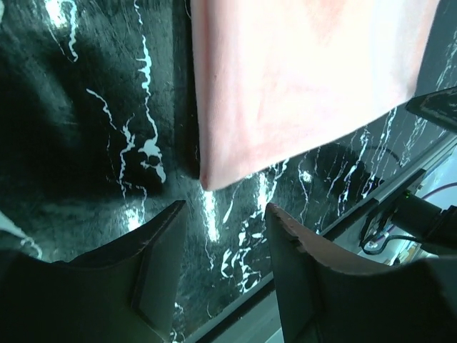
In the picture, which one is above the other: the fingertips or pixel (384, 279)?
the fingertips

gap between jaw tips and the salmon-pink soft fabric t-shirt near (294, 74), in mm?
85 mm

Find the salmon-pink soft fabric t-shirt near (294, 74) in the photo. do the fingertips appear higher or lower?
lower

